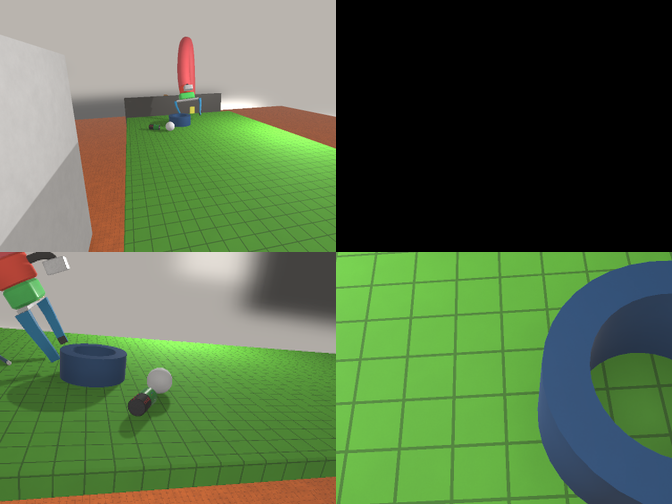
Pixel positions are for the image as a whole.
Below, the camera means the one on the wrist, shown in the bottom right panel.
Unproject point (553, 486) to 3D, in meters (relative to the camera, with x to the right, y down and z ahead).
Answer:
(0.024, 0.053, 0.162)

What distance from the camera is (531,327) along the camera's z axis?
0.207 meters

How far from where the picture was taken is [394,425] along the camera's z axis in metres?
0.182

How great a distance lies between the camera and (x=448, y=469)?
0.169 metres

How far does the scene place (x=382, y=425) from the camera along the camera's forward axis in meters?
0.183

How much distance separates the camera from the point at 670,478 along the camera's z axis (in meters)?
0.115

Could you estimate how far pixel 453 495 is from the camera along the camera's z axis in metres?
0.163

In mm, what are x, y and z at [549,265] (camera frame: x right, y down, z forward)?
(29, -72, 229)

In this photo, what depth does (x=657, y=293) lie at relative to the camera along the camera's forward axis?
0.502ft

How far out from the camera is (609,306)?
151mm

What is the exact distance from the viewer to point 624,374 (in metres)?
0.189
